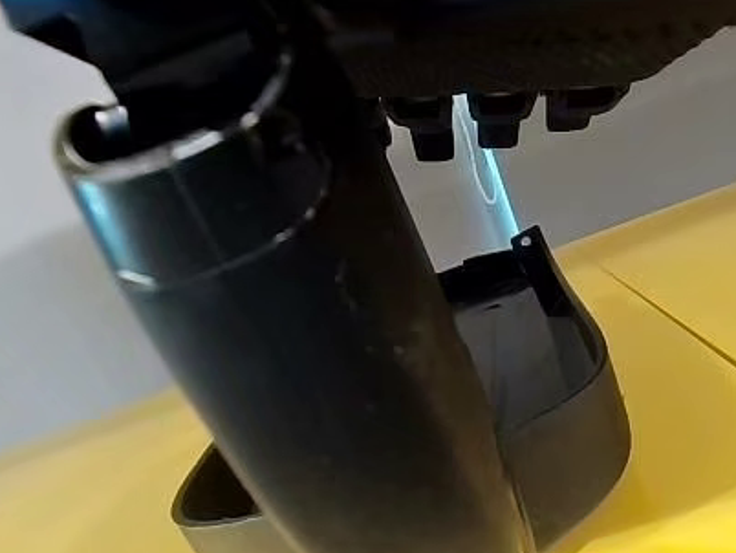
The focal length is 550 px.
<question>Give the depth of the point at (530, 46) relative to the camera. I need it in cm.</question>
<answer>6.6 cm, roughly.</answer>
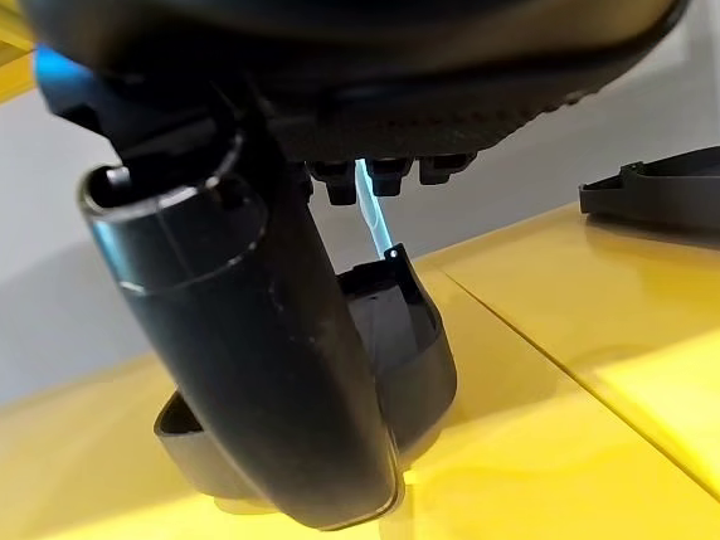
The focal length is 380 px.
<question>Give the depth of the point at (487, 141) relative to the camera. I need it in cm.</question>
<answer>7.7 cm, roughly.</answer>
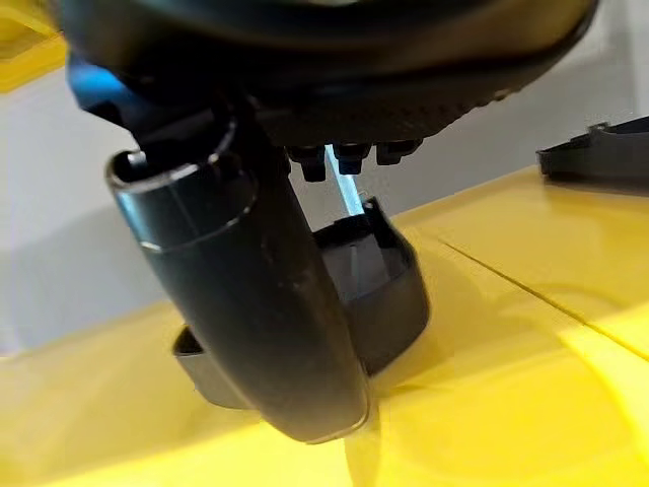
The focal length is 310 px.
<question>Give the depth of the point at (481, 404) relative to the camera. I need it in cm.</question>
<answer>10.5 cm, roughly.</answer>
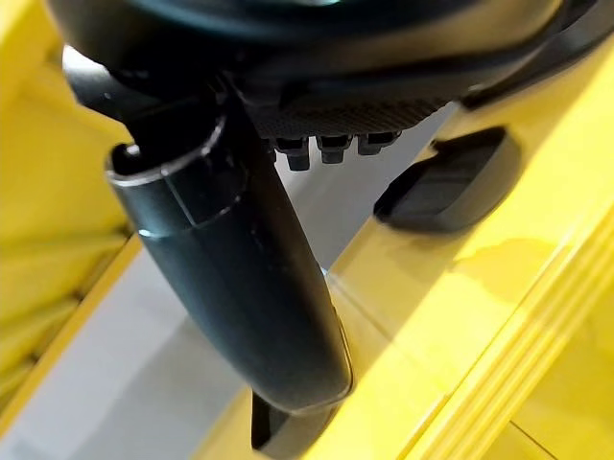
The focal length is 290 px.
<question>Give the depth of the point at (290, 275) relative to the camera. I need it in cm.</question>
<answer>6.6 cm, roughly.</answer>
